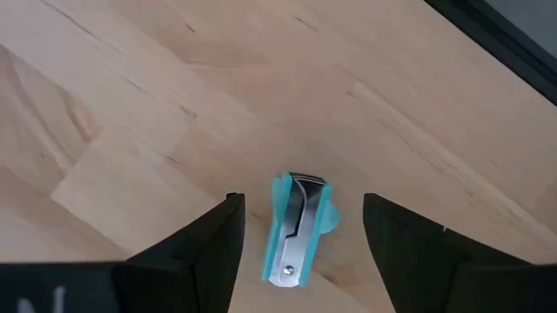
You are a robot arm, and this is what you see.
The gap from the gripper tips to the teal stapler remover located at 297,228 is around 0.02 m.
